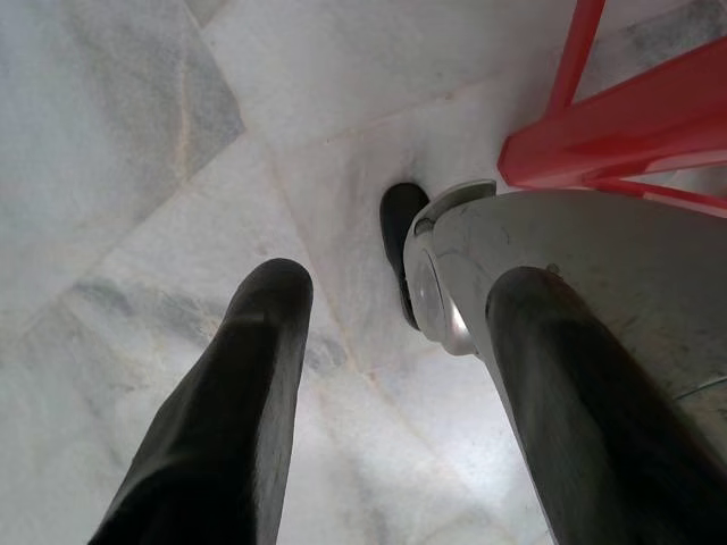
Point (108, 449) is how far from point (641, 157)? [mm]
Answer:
752 mm
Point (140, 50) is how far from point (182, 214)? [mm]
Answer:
207 mm
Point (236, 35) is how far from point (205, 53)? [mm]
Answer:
46 mm
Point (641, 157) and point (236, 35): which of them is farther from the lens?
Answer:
point (236, 35)
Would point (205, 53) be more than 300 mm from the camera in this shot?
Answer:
yep
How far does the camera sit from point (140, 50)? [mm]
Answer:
570 mm
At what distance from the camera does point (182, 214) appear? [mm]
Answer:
604 mm
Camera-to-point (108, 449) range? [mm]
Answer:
669 mm
